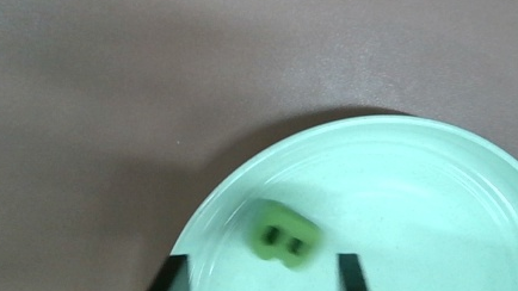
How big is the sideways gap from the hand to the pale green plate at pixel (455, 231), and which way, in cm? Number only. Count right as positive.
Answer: 8.9
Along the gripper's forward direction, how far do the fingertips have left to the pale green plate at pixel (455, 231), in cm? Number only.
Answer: 5.6
